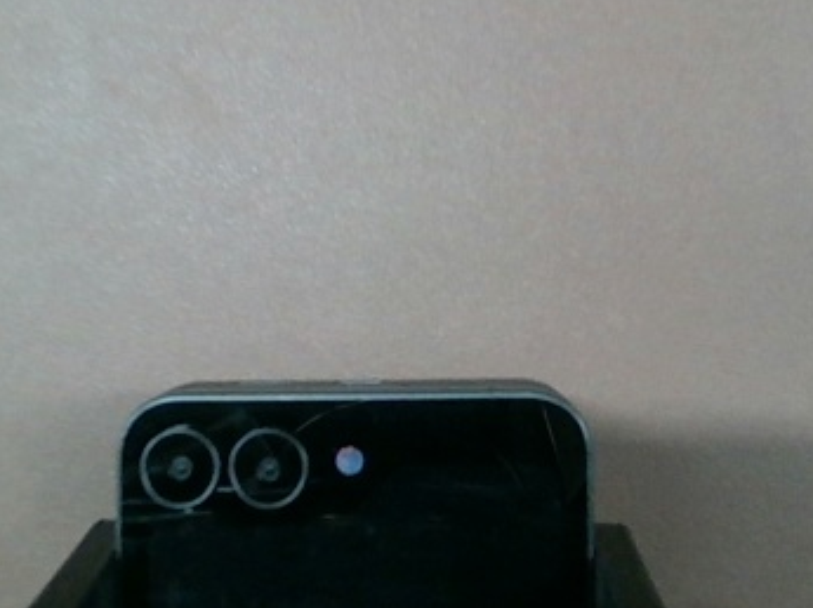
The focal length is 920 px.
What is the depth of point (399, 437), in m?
0.137
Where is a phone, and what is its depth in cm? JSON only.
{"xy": [354, 569], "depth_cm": 13.6}
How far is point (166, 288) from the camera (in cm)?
17.8
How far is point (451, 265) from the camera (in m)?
0.179
